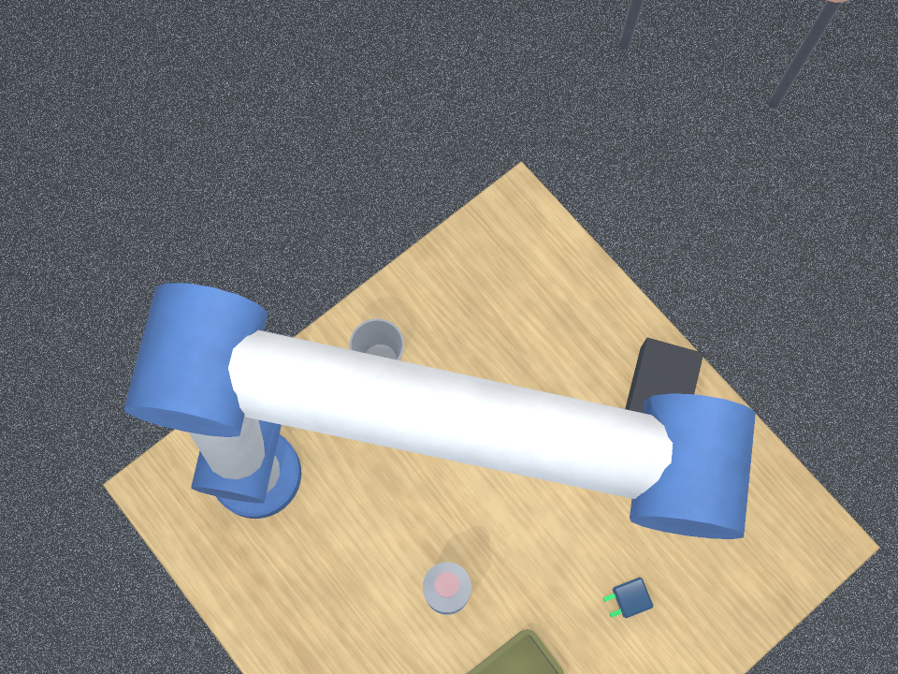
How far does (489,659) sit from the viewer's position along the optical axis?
1.410 meters

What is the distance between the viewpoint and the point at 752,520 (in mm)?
1491

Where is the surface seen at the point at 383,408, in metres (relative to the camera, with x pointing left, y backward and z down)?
(0.051, -0.846, 0.056)

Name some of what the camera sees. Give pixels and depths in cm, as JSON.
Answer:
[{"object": "cup", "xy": [378, 339], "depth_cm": 154.1}, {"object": "bottle", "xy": [446, 588], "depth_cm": 129.3}]

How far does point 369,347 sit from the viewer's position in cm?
155.5

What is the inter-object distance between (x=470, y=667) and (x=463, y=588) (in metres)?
0.172

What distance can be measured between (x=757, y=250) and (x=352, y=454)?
129.4 cm

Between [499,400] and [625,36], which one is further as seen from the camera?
[625,36]

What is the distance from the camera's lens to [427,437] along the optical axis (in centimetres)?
85.4

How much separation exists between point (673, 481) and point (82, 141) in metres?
2.033

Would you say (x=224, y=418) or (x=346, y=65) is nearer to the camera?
(x=224, y=418)

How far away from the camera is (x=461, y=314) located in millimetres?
1574

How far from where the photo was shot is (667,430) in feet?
2.857

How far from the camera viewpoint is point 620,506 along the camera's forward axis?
149.6 cm

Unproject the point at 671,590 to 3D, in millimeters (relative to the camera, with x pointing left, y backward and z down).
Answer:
(-303, -1464, 345)

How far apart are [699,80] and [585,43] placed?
0.286 metres

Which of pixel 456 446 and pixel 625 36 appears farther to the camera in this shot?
pixel 625 36

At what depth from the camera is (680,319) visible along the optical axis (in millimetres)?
2389
